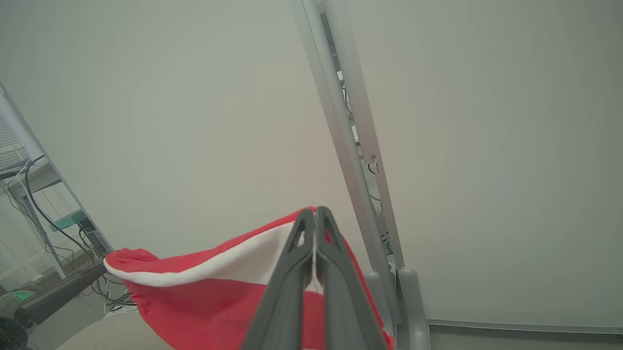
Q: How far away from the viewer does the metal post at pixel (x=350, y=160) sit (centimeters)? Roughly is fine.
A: 41
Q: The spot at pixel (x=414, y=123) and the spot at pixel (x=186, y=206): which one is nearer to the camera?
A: spot at pixel (x=414, y=123)
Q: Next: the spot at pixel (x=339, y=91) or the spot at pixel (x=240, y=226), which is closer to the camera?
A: spot at pixel (x=339, y=91)
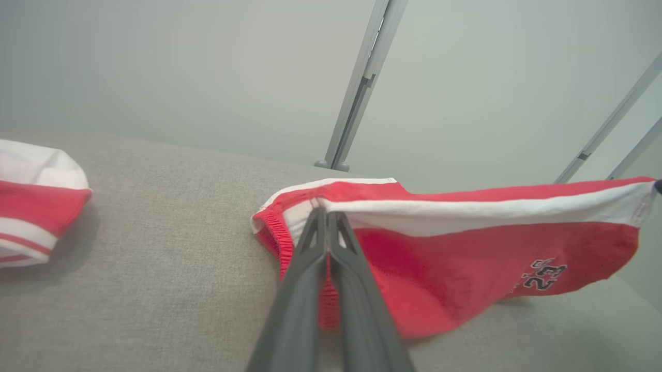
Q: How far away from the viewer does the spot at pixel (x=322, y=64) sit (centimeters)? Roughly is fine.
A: 60
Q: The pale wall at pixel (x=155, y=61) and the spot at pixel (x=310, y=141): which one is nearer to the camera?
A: pale wall at pixel (x=155, y=61)
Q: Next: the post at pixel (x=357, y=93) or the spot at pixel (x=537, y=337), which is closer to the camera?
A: spot at pixel (x=537, y=337)
